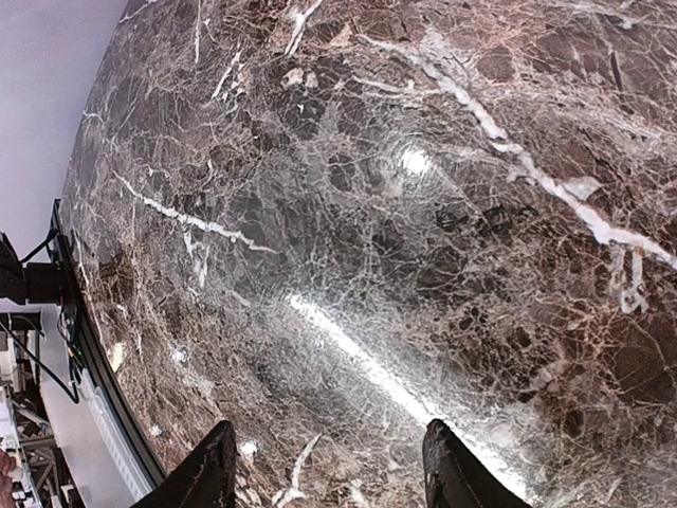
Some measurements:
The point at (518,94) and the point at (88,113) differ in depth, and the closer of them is the point at (518,94).
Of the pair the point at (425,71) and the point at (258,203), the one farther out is the point at (258,203).
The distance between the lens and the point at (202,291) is 22.7 centimeters.
